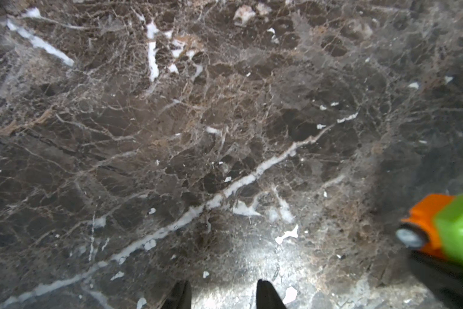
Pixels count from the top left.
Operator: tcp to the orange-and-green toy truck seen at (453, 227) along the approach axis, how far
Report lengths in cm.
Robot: 0.9 cm
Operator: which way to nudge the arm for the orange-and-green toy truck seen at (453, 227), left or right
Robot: right
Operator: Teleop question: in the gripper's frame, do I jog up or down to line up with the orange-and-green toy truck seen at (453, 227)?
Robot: up
